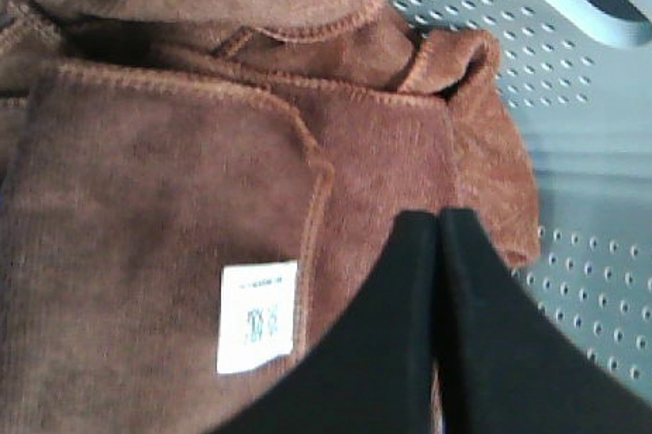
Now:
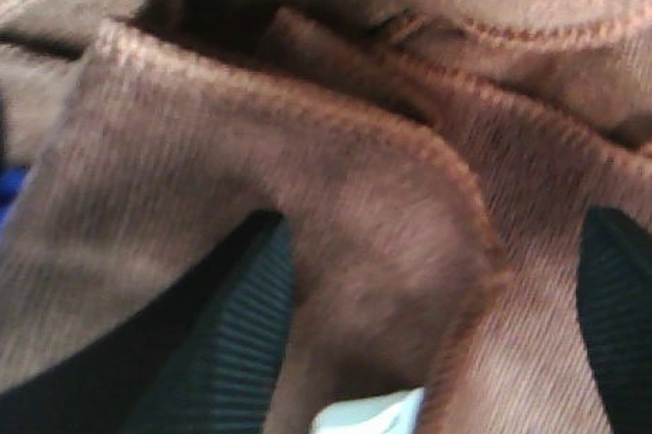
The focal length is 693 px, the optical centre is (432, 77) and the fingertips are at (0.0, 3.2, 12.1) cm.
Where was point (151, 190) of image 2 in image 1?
[93, 153]
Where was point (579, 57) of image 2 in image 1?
[352, 47]
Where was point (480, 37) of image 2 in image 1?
[285, 41]
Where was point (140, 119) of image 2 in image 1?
[78, 108]
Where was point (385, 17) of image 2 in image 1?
[220, 42]
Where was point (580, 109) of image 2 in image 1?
[361, 81]
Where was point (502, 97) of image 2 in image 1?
[309, 83]
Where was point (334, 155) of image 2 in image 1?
[204, 115]
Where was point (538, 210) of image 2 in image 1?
[349, 148]
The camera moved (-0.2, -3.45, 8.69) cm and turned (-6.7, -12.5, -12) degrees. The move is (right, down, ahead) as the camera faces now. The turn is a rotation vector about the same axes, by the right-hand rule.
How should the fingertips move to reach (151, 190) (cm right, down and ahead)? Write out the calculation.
In image 1: (93, 153)
Lens distortion: small
Corrected for the turn = (93, 153) rotated by (6.7, 12.5, 12) degrees = (265, 18)
Parallax in y = 18 - 190 = -172 px
Pixels from centre = 18 - 77 = -59 px
Depth = (focal length * move down - pixels from centre * move ahead) / parallax = (693 * (-3.45) - (-59) * 8.69) / (-172) = (-2390.85 - (-512.71)) / (-172) = -1878.14 / (-172) = 10.9 cm
Right of the camera = (x - centre x) * depth / focal length = (151 - 432) * 10.9 / 693 = -4.4 cm
Down from the camera = (y - centre y) * depth / focal length = (190 - 77) * 10.9 / 693 = 1.8 cm
Offset = (right, down, depth) - fingertips = (-4.4, 1.8, 10.9) - (0.0, 3.2, 12.1) = (-4.4, -1.4, -1.2) cm
Is that point where the fingertips would close? maybe
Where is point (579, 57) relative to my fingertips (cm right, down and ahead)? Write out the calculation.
In image 1: (352, 47)
Lens distortion: small
Corrected for the turn = (352, 47) rotated by (6.7, 12.5, 12) degrees = (520, -35)
Parallax in y = -35 - 57 = -92 px
Pixels from centre = -35 - 77 = -112 px
Depth = (focal length * move down - pixels from centre * move ahead) / parallax = (693 * (-3.45) - (-112) * 8.69) / (-92) = (-2390.85 - (-973.28)) / (-92) = -1417.57 / (-92) = 15.4 cm
Right of the camera = (x - centre x) * depth / focal length = (579 - 432) * 15.4 / 693 = 3.3 cm
Down from the camera = (y - centre y) * depth / focal length = (57 - 77) * 15.4 / 693 = -0.4 cm
Offset = (right, down, depth) - fingertips = (3.3, -0.4, 15.4) - (0.0, 3.2, 12.1) = (3.3, -3.6, 3.3) cm
Is that point where the fingertips would close? no
